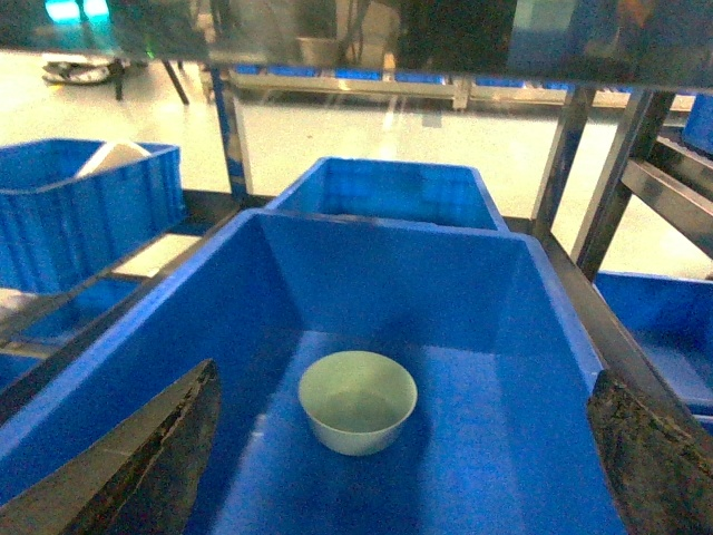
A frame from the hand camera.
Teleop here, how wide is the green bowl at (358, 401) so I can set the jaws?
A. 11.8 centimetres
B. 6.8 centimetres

A.

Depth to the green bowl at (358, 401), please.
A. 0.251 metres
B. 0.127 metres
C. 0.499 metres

C.

